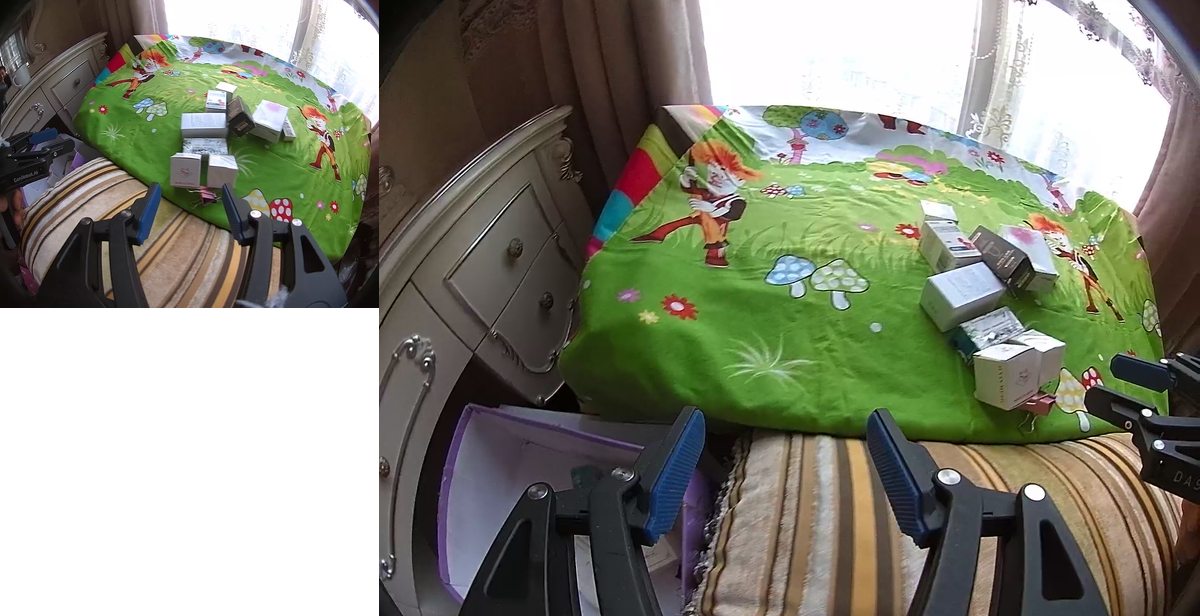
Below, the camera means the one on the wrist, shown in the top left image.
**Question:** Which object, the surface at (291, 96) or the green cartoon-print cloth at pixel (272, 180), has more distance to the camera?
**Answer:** the surface at (291, 96)

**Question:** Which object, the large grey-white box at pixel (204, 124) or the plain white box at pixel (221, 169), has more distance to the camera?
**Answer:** the large grey-white box

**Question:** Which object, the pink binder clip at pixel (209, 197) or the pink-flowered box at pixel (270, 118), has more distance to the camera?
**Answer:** the pink-flowered box

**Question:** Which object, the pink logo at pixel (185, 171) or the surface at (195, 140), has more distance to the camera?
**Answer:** the surface at (195, 140)

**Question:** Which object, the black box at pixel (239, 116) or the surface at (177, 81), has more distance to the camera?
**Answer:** the surface at (177, 81)

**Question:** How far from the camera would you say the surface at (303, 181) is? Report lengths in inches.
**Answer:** ~8.5 inches

